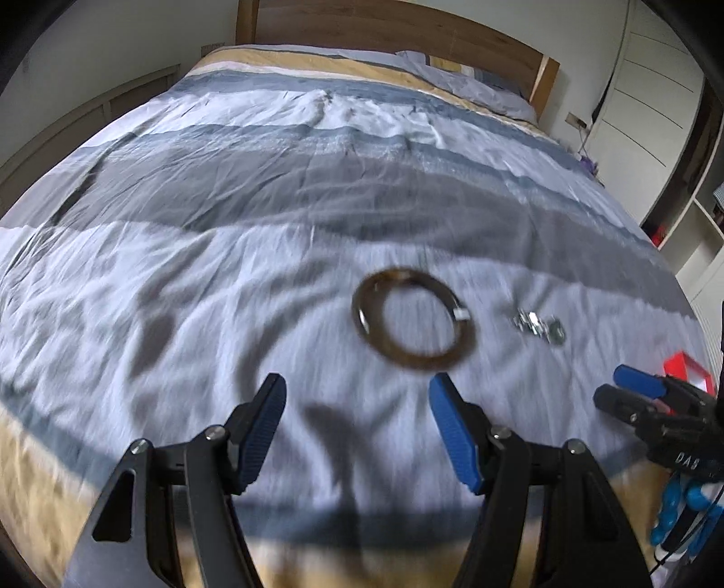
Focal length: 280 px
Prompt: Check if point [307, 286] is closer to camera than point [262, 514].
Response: No.

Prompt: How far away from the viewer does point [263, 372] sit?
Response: 136 mm.

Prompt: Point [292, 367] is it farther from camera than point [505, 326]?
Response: No.

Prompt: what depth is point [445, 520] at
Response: 101 mm.

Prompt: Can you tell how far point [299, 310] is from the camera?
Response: 161 mm.

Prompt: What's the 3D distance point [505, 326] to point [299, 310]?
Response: 143 mm.

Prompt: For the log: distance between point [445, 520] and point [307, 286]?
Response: 156 mm.

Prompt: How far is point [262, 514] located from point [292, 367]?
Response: 78 mm.

